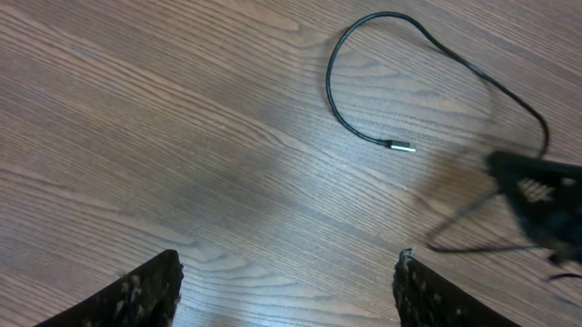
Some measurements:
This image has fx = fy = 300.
### Could you estimate how far the small plug at pixel (406,148) is from the fingertips of the gripper in cm? No need to be exact.
approximately 30 cm

